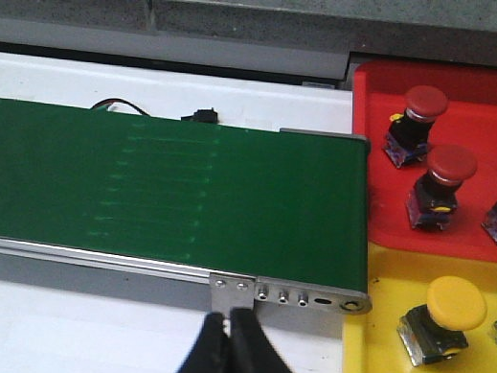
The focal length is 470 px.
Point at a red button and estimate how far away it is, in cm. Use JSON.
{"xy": [426, 101], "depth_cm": 42.0}
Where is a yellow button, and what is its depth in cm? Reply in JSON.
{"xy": [456, 304], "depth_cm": 30.4}
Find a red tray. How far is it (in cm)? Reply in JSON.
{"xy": [488, 119], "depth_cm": 51.8}
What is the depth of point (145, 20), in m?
0.53
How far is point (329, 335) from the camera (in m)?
0.38
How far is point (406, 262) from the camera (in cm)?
38.9
